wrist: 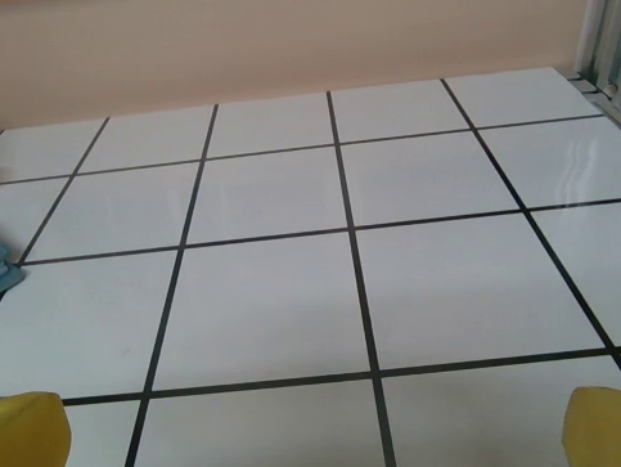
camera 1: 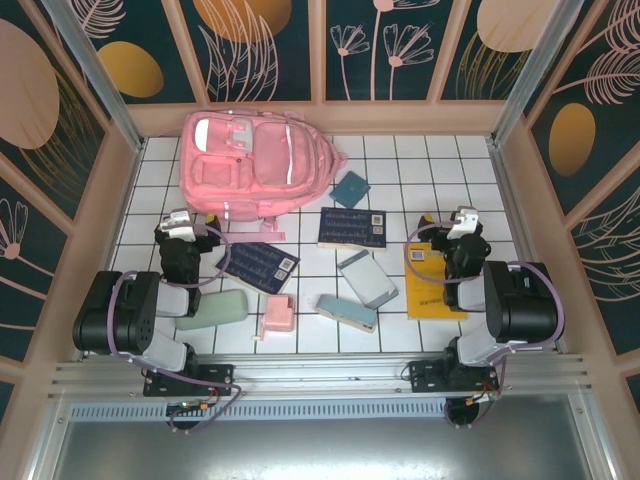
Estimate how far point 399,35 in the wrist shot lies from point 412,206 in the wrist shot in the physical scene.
21.6cm
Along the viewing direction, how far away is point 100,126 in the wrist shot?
44.3cm
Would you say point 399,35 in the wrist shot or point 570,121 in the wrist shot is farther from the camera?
point 399,35 in the wrist shot
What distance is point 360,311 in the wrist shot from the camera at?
24.5cm
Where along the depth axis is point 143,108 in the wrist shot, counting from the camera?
47.5cm
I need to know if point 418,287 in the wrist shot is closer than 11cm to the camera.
no
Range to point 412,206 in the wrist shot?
30.7cm
